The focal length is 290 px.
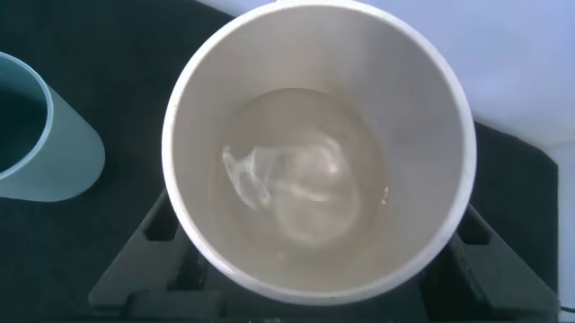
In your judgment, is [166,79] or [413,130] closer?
[413,130]

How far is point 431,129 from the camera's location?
0.085 m

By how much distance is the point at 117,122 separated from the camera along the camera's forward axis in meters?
0.250

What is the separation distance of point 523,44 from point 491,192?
16.5cm

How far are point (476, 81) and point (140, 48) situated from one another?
1.131 feet

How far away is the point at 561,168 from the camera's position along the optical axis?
375mm

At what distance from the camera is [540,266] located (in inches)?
13.06

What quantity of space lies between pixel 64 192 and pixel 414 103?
22.7cm

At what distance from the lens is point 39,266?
0.214 metres

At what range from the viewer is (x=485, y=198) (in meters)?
0.336

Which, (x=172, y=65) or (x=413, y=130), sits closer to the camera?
(x=413, y=130)

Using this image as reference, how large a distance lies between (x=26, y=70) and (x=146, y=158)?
0.110 meters

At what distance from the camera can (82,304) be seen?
215 mm

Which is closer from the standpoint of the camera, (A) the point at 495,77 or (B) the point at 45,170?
(B) the point at 45,170

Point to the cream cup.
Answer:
(320, 153)

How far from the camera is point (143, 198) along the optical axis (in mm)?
242

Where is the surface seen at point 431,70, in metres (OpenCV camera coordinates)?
(0.039, -0.025, 0.078)

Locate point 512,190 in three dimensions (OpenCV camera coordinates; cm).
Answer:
(27.5, 3.1, 35.0)
